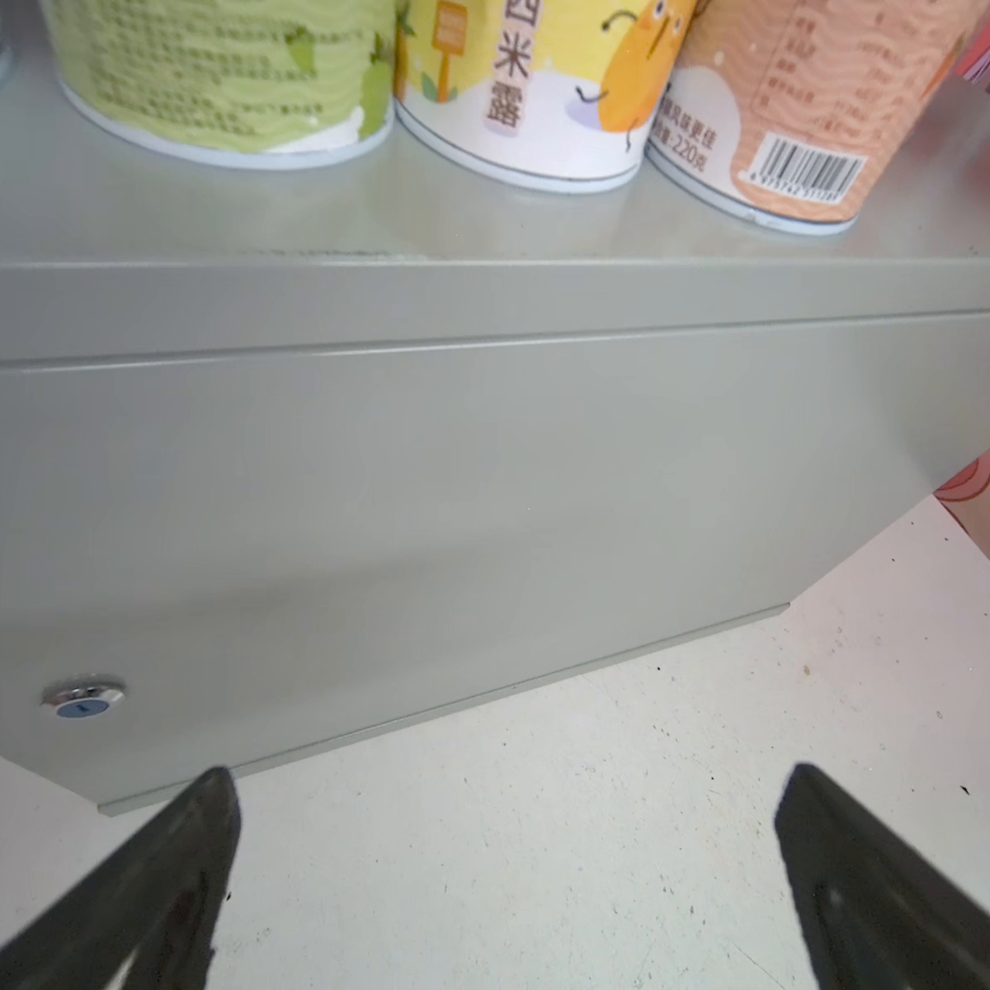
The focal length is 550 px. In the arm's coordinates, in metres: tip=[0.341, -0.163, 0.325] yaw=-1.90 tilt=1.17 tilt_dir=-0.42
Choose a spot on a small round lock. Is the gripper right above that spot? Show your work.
Small round lock: at (84, 698)
Spot straight below the gripper: (386, 931)
Offset right in the picture ≈ -0.130 m
Offset up in the picture ≈ 0.056 m
Picture right, in the arm's axes = (cos(yaw), sin(yaw)) = (cos(-1.90), sin(-1.90)) = (-0.323, -0.946)
Picture up, in the arm's axes = (-sin(yaw), cos(yaw)) = (0.946, -0.323)
Move = offset right × picture right + offset up × picture up = -0.130 × (-0.323, -0.946) + 0.056 × (0.946, -0.323) = (0.095, 0.105) m
New position = tip + move = (0.341, -0.163) + (0.095, 0.105) = (0.436, -0.058) m
Length of the move = √(0.095² + 0.105²) = 0.142 m
Lined up (within 0.02 m)? 0.142 ≥ 0.02, so no
